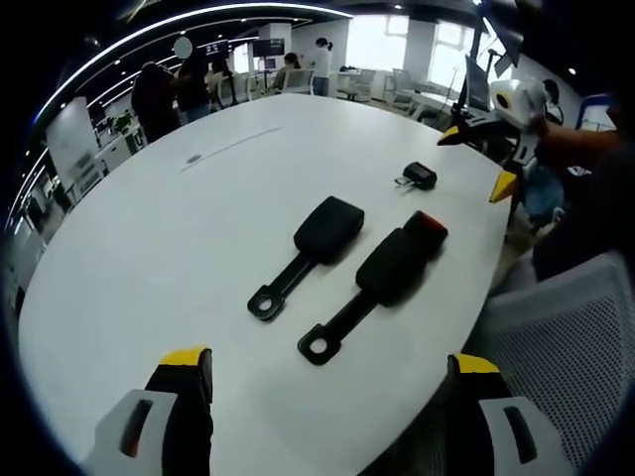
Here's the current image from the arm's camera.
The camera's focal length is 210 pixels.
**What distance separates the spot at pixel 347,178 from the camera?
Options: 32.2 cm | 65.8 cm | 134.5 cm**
32.2 cm

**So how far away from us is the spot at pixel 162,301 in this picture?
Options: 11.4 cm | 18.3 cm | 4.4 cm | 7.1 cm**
18.3 cm

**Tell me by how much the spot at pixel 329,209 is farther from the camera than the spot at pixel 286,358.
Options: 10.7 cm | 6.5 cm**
6.5 cm

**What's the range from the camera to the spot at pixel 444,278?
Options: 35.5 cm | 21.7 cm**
21.7 cm

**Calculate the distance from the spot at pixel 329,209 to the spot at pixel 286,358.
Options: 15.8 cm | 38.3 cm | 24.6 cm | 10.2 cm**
15.8 cm

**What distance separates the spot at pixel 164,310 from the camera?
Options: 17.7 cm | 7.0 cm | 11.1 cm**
17.7 cm

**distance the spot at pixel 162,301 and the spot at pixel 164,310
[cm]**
1.3 cm.

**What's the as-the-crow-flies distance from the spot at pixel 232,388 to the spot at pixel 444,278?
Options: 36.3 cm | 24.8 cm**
24.8 cm

